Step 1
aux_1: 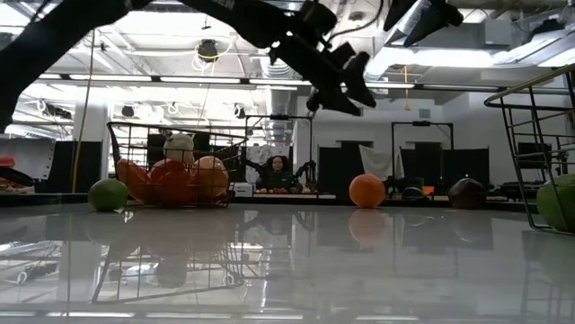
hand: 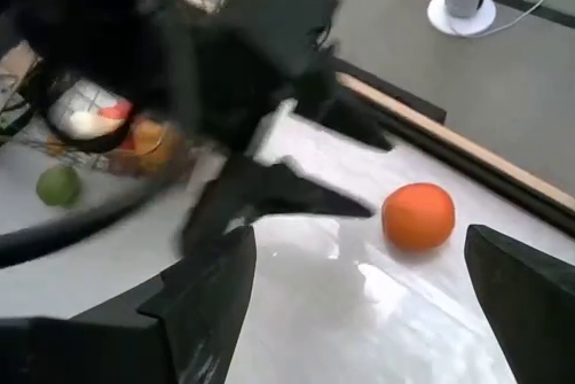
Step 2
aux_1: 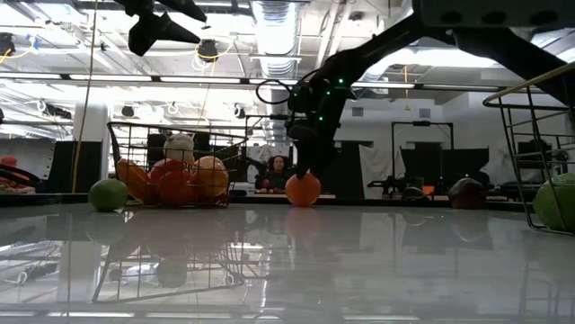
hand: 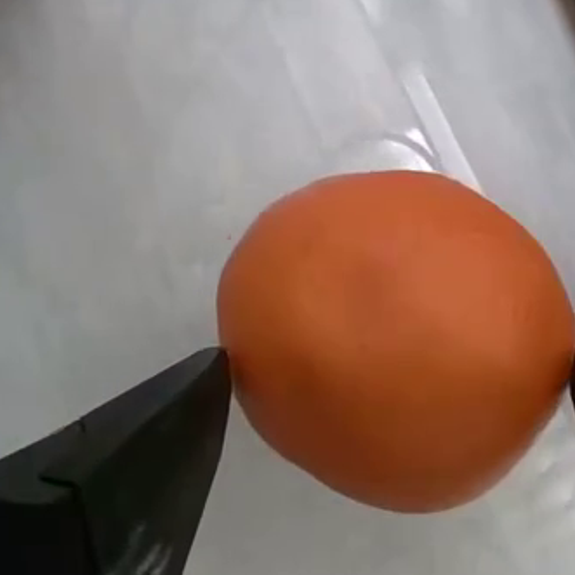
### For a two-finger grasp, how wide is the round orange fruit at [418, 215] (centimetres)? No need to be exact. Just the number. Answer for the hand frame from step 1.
8

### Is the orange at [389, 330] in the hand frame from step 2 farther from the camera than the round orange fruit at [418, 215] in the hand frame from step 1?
No.

